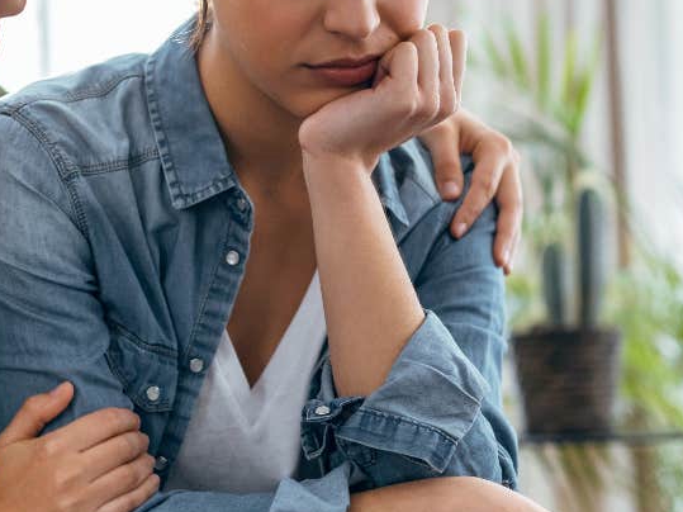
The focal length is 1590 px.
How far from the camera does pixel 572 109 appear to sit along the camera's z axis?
9.44 feet

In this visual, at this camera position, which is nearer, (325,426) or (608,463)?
(325,426)

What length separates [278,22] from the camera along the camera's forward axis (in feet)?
4.26

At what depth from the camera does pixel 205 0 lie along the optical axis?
147 cm

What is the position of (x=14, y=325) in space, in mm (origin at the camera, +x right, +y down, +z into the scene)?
(-262, 56, 1262)

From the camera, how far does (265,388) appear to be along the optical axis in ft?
4.47

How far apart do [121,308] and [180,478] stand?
0.51 ft

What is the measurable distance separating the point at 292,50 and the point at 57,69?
375 centimetres

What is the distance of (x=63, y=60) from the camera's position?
194 inches

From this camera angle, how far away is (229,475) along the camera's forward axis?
52.9 inches

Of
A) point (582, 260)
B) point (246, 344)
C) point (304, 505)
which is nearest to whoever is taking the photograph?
point (304, 505)

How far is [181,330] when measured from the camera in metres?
1.34

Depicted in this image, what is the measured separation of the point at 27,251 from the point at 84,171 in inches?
3.9

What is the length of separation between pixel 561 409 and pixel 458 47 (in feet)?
4.44

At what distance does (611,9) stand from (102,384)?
224cm

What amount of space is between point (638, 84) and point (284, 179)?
72.5 inches

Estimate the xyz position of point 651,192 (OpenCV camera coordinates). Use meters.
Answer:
(0.61, -0.13, 3.17)

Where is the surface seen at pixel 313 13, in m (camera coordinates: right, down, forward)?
(-0.02, -0.20, 1.29)

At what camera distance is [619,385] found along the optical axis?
2769 mm

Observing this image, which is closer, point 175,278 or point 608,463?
point 175,278

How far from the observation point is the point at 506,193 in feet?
4.85

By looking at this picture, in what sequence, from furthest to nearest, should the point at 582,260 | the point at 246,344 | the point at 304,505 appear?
the point at 582,260 > the point at 246,344 > the point at 304,505
